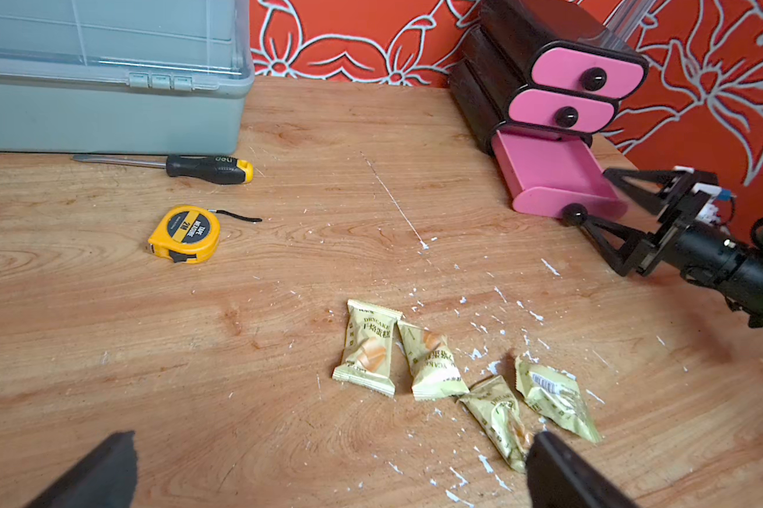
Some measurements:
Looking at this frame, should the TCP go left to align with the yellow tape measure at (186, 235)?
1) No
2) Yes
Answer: 2
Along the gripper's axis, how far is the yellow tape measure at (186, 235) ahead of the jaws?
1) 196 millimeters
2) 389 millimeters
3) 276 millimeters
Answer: 3
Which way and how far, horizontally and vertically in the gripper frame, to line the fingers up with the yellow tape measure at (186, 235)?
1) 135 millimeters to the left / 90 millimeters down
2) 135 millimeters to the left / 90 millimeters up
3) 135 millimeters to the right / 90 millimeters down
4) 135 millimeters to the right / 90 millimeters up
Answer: 1
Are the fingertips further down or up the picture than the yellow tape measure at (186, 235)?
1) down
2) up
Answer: 1
